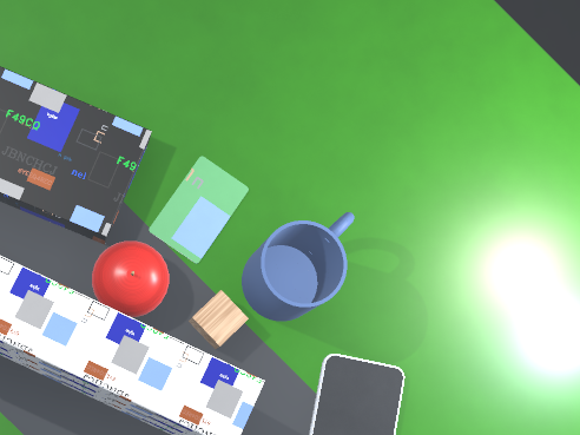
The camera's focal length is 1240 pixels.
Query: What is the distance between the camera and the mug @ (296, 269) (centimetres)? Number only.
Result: 112.7
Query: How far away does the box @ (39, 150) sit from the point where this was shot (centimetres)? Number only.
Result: 106.6
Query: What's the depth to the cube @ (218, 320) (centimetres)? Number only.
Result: 107.3
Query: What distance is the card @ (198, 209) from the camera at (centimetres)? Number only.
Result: 112.3
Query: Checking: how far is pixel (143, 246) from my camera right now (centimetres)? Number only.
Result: 105.9
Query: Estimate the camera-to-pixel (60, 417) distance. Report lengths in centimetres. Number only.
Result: 106.9
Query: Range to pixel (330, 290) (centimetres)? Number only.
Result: 104.3
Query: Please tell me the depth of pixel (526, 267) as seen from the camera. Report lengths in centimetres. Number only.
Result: 117.1
